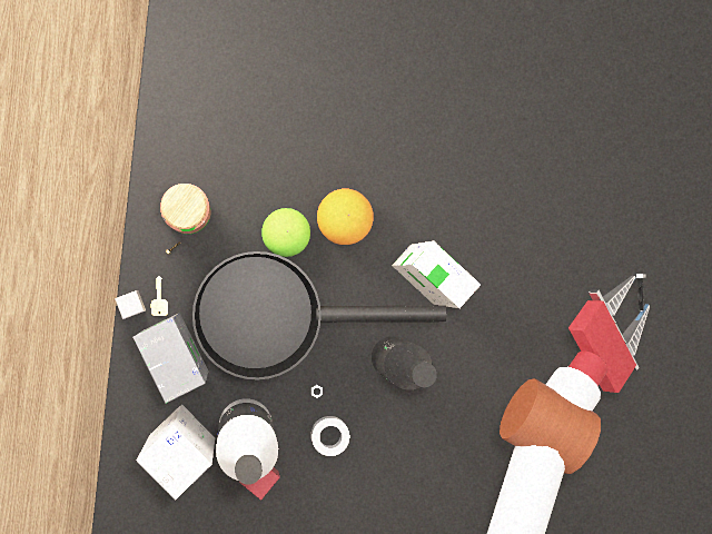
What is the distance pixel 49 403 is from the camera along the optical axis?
1.962 meters

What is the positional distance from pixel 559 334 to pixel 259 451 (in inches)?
20.42

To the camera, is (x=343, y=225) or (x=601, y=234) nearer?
(x=343, y=225)

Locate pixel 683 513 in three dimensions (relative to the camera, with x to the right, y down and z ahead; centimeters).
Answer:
(49.0, 36.9, 138.3)

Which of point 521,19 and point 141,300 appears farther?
point 521,19

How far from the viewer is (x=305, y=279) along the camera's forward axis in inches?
48.87

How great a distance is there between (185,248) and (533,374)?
53.9cm

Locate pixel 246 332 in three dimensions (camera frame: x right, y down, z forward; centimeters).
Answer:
(-15.6, 9.2, 129.6)

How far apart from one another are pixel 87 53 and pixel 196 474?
46.86 inches

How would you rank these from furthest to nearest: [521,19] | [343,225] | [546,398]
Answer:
[521,19] → [343,225] → [546,398]

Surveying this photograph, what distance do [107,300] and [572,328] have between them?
1.165m

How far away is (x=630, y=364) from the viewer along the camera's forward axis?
3.905 ft

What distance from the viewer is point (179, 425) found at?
3.746ft

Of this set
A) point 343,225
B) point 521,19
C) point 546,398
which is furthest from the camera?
point 521,19

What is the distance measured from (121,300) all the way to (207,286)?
0.395 ft

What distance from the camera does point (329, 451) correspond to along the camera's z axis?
1.295 metres

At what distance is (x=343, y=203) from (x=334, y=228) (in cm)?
3.7

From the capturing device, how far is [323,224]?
1.260 metres

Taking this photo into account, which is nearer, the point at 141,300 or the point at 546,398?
the point at 546,398

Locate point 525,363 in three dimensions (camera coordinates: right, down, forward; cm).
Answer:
(24.9, 14.2, 135.3)

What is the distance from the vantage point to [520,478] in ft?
3.513

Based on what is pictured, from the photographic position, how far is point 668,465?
1.381m

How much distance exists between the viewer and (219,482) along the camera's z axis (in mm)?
1294
